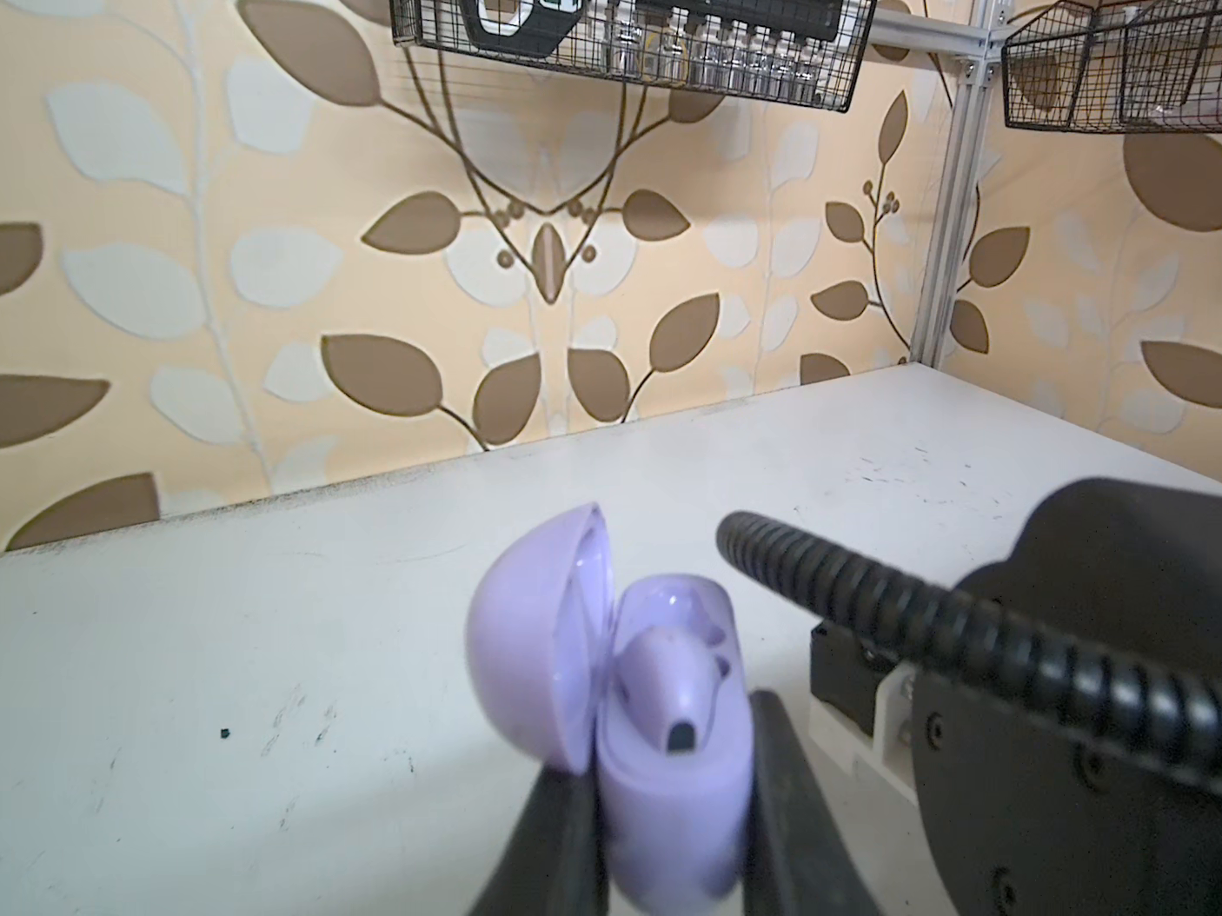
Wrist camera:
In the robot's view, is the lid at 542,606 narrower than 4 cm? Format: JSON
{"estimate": true}
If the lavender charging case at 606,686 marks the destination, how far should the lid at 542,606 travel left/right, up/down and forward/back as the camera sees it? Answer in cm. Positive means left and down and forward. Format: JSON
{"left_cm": -0.8, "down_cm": 1.1, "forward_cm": 0.2}
